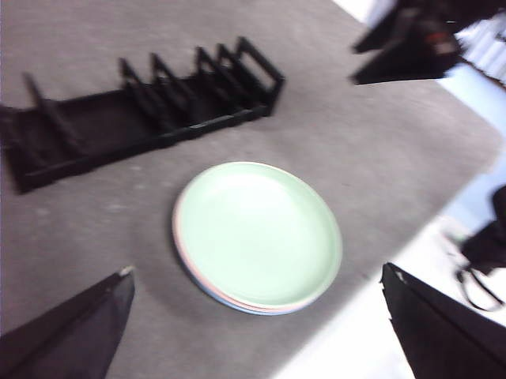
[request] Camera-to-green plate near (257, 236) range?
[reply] 47.0cm.
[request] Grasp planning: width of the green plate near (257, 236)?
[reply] 21.6cm.
